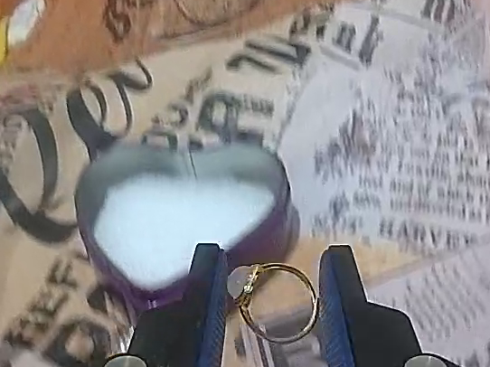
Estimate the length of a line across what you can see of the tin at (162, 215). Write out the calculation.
True size ~ 9.6 cm
Edge pixels: (85, 245), (284, 168)
Size in pixels = sqrt((284 - 85)**2 + (245 - 168)**2) = 213 px
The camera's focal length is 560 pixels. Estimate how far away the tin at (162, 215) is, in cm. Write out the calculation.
Depth = focal length * true size / size in pixels = 560 * 9.6 / 213 = 25.2 cm
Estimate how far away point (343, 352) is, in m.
0.09
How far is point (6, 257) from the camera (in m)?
0.27
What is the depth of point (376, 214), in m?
0.27
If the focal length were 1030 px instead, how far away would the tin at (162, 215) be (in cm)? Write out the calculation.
Depth = focal length * true size / size in pixels = 1030 * 9.6 / 213 = 46.4 cm
